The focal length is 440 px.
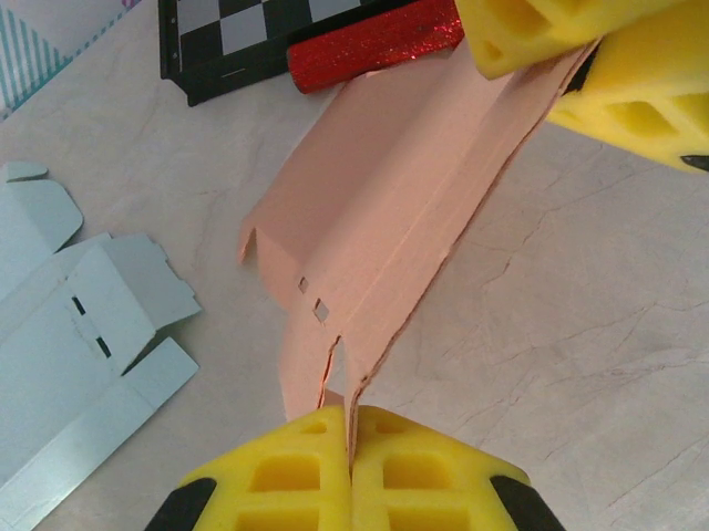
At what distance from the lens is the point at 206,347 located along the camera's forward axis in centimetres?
33.8

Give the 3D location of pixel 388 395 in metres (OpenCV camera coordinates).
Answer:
(0.027, 0.087, 0.293)

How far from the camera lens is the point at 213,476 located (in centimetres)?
6.4

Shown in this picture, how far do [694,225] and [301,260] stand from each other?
0.839 feet

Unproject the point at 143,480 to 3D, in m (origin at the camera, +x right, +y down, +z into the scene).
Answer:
(-0.153, 0.160, 0.323)

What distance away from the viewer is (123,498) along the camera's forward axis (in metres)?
0.323

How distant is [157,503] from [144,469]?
0.088 feet

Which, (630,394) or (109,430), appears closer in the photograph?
(630,394)

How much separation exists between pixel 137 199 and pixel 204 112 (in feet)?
0.332

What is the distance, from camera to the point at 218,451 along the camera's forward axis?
1.029 feet

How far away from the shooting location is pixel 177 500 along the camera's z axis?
0.191ft

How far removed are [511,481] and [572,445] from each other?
0.238 metres

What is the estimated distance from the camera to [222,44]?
0.362 metres

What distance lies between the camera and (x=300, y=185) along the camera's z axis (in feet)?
1.122

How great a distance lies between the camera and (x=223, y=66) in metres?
0.368

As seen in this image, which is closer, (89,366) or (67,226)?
(89,366)

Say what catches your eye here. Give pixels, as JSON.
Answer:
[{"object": "salmon-pink creased paper box blank", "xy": [377, 210]}]

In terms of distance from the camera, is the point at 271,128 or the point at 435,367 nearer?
the point at 435,367
